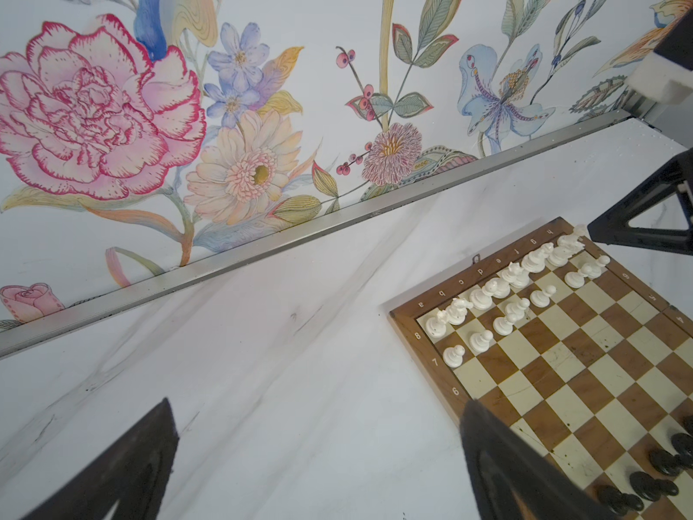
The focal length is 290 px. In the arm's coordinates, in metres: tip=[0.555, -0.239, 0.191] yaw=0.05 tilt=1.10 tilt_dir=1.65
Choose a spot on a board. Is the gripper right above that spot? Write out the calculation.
Board: at (604, 367)
Spot straight below the gripper: (325, 459)
Gap right in the image: about 0.241 m
Gap up in the image: about 0.059 m
Image right, in the arm's axes = (cos(yaw), sin(yaw)) = (cos(0.05), sin(0.05)) = (0.999, 0.050)
Image up, in the arm's axes = (-sin(yaw), cos(yaw)) = (-0.050, 0.999)
Move = gap right * image right + gap up * image up = 0.241 * (0.999, 0.050) + 0.059 * (-0.050, 0.999) = (0.238, 0.071) m
Target = tip + move = (0.555, -0.239) + (0.238, 0.071) = (0.793, -0.168) m
Distance to move = sqrt(0.238^2 + 0.071^2) = 0.248 m
Lined up (within 0.02 m)? 0.248 >= 0.02, so no
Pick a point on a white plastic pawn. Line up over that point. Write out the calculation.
White plastic pawn: at (480, 340)
Spot straight below the gripper: (325, 459)
Gap right in the image: about 0.140 m
Gap up in the image: about 0.080 m
Image right, in the arm's axes = (cos(yaw), sin(yaw)) = (cos(0.05), sin(0.05)) = (0.999, 0.050)
Image up, in the arm's axes = (-sin(yaw), cos(yaw)) = (-0.050, 0.999)
Move = gap right * image right + gap up * image up = 0.140 * (0.999, 0.050) + 0.080 * (-0.050, 0.999) = (0.136, 0.087) m
Target = tip + move = (0.555, -0.239) + (0.136, 0.087) = (0.691, -0.152) m
Distance to move = sqrt(0.136^2 + 0.087^2) = 0.161 m
Lined up before the move (within 0.02 m)? 0.161 >= 0.02, so no
